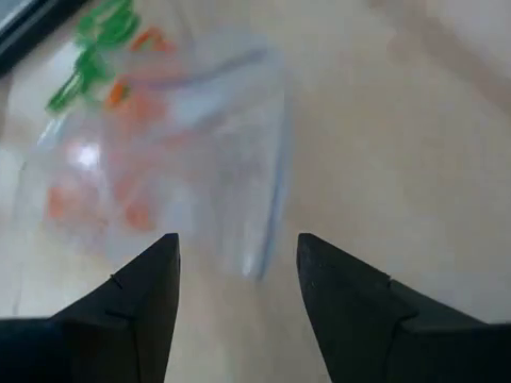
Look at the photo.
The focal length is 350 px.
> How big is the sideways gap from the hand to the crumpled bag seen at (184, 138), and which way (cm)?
Compared with the fingertips, the crumpled bag seen at (184, 138) sits off to the side by 2.9cm left.
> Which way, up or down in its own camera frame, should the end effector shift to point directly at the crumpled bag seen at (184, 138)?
Aiming the end effector at the crumpled bag seen at (184, 138) requires, in the camera image, a move up.
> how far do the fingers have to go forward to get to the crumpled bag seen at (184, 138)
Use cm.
The forward offset of the crumpled bag seen at (184, 138) from the gripper's fingertips along the gripper's axis is 10.6cm.
